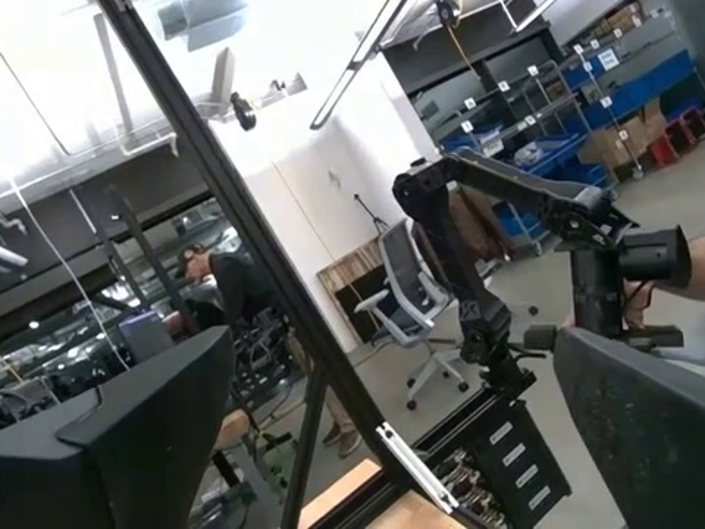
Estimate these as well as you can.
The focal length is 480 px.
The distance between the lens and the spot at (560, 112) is 5.41 m.
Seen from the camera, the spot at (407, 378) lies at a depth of 3.73 m.
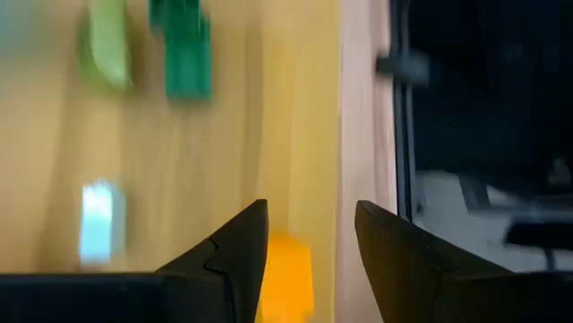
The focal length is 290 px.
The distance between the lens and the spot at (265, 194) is 0.23 m.
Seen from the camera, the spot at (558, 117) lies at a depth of 0.56 m.
